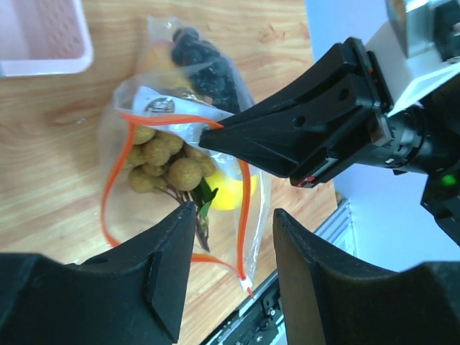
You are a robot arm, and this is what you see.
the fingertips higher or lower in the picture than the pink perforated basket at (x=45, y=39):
lower
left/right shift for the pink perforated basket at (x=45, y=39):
left by 18.6 cm
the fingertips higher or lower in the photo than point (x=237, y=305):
higher
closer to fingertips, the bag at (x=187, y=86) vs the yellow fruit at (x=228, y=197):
the yellow fruit
